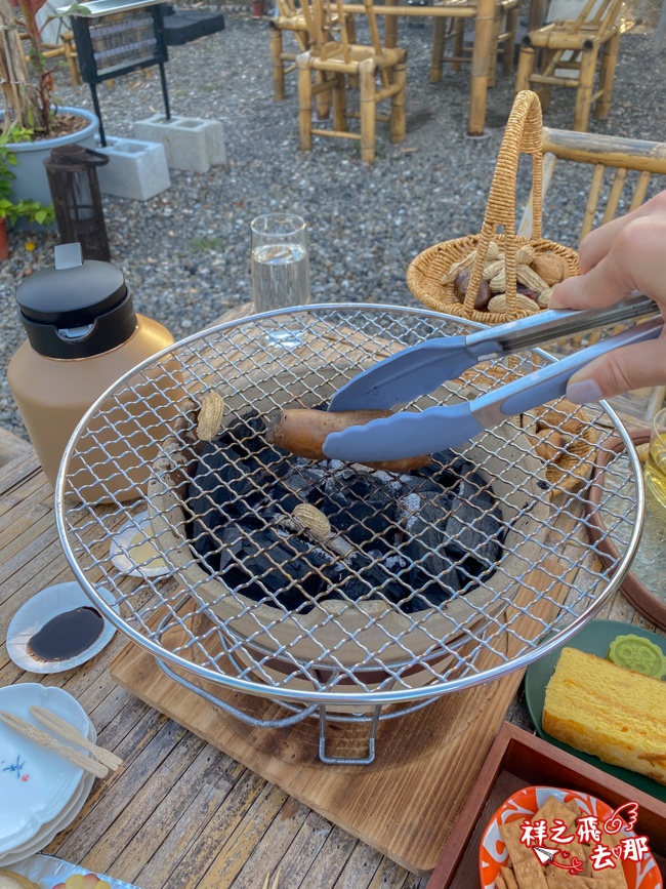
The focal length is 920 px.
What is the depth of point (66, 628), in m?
0.682
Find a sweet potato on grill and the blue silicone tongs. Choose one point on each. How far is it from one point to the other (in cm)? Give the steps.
Sweet potato on grill: pixel (319, 427), depth ≈ 59.0 cm
Blue silicone tongs: pixel (458, 359), depth ≈ 56.1 cm
Offset across the image ≈ 9.4 cm
Depth offset = 59.0 − 56.1 = 2.9 cm
Straight-line distance = √(offset across the image² + depth offset²) = √(9.4² + 2.9²) = 9.8 cm
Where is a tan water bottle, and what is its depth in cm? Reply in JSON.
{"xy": [85, 369], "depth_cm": 72.1}
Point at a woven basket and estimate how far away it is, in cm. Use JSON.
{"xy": [495, 217], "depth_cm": 79.9}
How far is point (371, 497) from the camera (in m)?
0.634
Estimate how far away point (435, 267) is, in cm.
100.2
